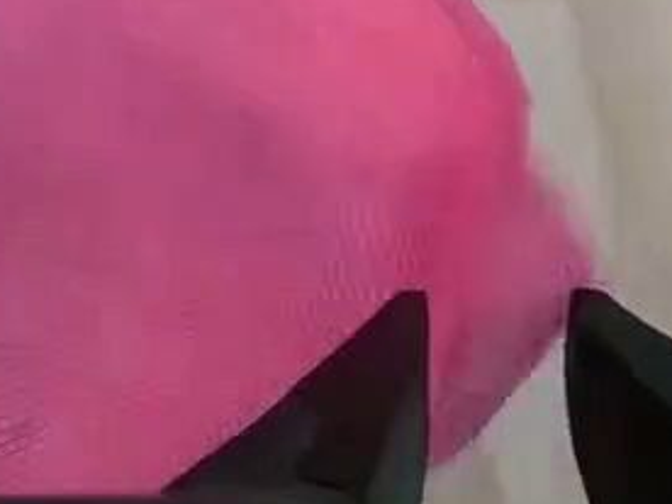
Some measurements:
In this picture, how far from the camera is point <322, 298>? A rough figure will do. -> 17 centimeters
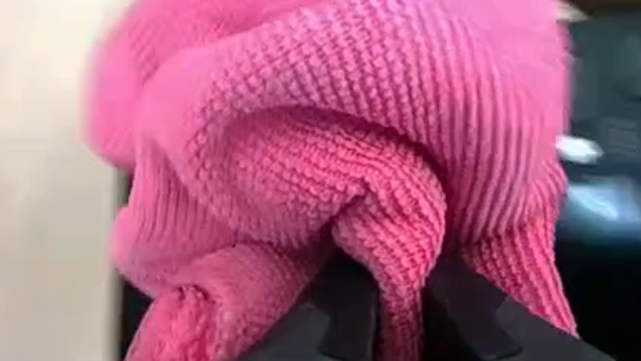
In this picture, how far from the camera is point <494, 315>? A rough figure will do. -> 7 centimeters
